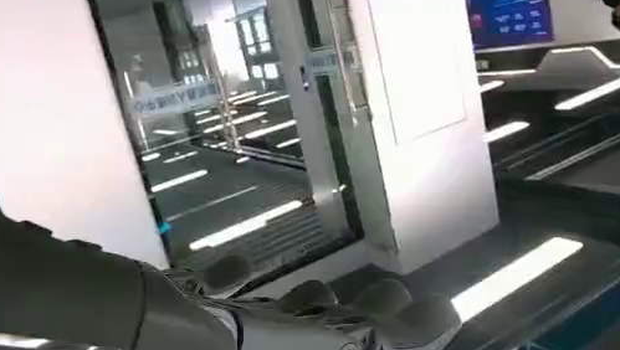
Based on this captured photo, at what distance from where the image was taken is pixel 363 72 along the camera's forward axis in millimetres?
3105

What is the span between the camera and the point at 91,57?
8.790 feet

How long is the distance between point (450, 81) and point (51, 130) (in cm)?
234.3

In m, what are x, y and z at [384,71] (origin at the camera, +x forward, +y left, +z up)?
(3.169, -0.442, 0.617)

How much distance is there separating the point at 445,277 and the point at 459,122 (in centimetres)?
100.5

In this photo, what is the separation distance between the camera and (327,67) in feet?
11.04

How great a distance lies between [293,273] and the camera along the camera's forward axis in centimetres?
348.9

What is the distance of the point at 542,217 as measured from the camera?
3.73 meters

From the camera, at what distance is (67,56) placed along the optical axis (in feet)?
8.60

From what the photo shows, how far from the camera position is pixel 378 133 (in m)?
3.21

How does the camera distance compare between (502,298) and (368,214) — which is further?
(368,214)

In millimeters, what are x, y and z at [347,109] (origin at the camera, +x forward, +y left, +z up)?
(3352, -233, 409)

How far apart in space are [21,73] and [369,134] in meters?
1.88

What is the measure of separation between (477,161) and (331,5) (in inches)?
57.63

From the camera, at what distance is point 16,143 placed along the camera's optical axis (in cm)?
252.9

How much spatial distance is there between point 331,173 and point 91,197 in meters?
1.62

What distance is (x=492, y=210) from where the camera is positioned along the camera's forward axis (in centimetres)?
378.4

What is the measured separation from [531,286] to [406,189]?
91.4 centimetres

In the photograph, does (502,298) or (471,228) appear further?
(471,228)

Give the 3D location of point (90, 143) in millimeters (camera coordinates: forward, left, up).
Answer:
(2715, 1110, 162)
